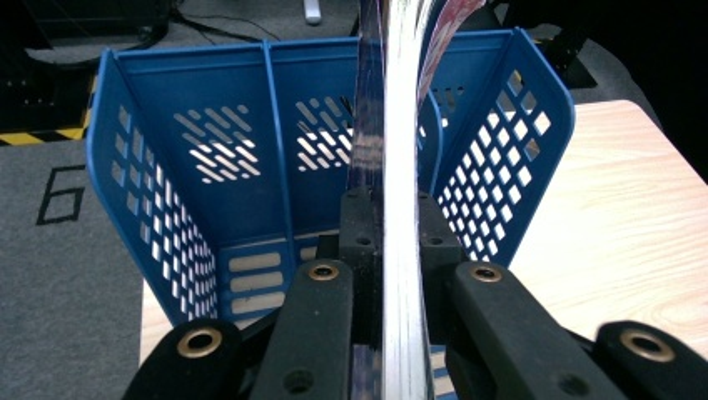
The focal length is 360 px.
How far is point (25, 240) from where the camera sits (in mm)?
1041

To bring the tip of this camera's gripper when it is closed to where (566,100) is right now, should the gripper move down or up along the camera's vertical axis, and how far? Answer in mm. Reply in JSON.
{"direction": "up", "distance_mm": 65}

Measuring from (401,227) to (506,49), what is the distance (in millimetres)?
230

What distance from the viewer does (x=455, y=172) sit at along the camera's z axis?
0.351 metres

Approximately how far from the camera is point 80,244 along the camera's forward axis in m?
1.054

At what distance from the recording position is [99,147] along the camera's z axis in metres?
0.165

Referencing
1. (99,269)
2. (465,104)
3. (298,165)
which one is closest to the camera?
(465,104)

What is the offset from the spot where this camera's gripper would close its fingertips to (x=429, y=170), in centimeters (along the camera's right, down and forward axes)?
(3.4, -2.4, 9.5)

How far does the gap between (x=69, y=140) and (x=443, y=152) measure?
1396mm

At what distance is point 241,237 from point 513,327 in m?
0.396

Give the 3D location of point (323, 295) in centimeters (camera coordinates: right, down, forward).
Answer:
(-0.6, 1.8, 6.7)

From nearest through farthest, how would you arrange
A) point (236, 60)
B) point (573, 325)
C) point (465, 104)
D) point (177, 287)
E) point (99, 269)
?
point (236, 60), point (177, 287), point (465, 104), point (573, 325), point (99, 269)

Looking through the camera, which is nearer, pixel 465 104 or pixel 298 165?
pixel 465 104

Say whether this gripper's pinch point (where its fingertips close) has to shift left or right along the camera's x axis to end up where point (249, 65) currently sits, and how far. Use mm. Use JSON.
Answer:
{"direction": "left", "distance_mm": 74}

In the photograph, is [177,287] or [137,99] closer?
[137,99]

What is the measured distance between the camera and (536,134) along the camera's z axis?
0.779 feet

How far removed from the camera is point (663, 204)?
526 mm

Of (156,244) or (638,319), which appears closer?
(156,244)

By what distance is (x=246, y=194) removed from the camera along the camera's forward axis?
34.4cm

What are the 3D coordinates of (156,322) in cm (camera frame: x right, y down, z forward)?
(-21.0, 13.0, 38.2)

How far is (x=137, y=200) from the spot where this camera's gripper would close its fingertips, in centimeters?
16.0

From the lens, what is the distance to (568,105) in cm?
20.8

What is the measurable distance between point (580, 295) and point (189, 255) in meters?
0.442

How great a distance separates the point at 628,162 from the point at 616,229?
13.8cm

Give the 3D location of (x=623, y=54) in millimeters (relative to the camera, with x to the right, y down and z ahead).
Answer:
(1108, -602, 1477)

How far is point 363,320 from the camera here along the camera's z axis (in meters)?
0.082

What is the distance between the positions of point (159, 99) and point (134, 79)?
0.75 inches
